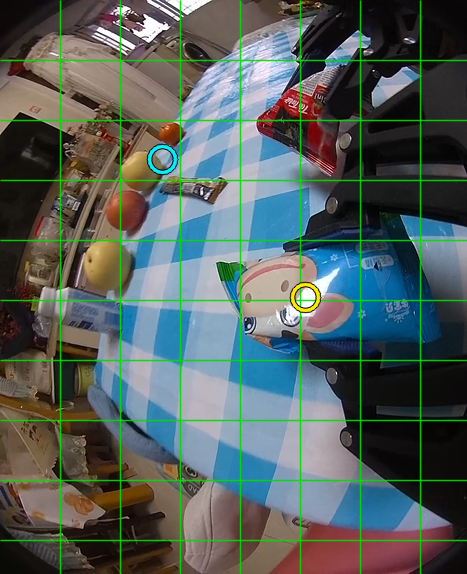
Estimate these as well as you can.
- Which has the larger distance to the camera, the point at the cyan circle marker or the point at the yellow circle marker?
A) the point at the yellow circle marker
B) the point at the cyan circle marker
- B
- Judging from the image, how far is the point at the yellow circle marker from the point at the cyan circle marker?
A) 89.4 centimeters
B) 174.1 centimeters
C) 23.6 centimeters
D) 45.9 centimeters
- D
